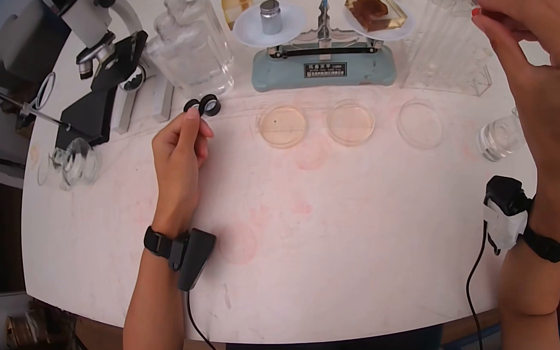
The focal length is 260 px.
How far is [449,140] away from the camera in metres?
0.30

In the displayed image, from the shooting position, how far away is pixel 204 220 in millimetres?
321

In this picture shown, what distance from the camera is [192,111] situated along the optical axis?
0.932ft

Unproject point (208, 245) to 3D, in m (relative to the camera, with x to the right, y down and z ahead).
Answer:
(-0.081, 0.074, 0.272)

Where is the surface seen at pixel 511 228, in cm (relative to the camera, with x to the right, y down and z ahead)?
(18.0, 3.9, 14.3)

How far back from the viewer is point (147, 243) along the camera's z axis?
0.27 meters

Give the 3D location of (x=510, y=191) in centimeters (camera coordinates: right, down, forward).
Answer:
(18.2, 0.9, 15.0)

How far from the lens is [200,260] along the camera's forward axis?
10.49 inches

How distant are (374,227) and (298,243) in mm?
91

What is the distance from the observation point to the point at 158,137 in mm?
274

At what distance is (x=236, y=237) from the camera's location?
31.0 centimetres

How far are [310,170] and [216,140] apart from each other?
0.13 metres

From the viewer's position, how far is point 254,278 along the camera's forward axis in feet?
0.97

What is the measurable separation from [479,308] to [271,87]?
0.42m

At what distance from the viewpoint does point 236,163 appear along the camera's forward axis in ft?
1.08

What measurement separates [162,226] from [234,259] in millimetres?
97

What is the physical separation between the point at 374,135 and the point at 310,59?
0.13 m
